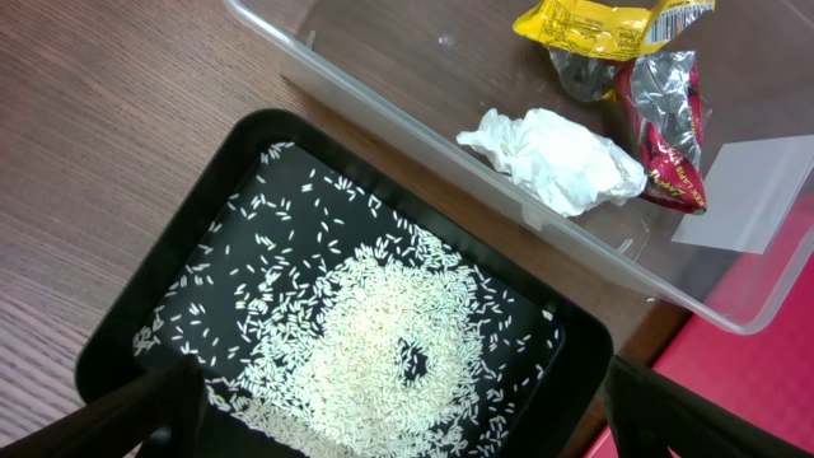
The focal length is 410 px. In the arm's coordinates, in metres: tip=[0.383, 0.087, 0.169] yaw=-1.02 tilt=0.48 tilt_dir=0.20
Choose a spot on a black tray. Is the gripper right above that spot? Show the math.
Black tray: at (165, 286)
Where the gripper would land: (358, 280)
Offset right in the image ≈ -0.115 m
Offset up in the image ≈ -0.002 m
Image right, in the arm's axes = (cos(yaw), sin(yaw)) = (cos(-1.02), sin(-1.02)) = (0.523, -0.852)
Image up, in the arm's axes = (-sin(yaw), cos(yaw)) = (0.852, 0.523)
Move = offset right * image right + offset up * image up = -0.115 * (0.523, -0.852) + (-0.002) * (0.852, 0.523) = (-0.062, 0.097) m
Goal = tip + move = (0.383, 0.087) + (-0.062, 0.097) = (0.321, 0.184) m
Distance to move = sqrt((-0.062)^2 + 0.097^2) = 0.115 m
Lined up (within 0.02 m)? 0.115 >= 0.02, so no
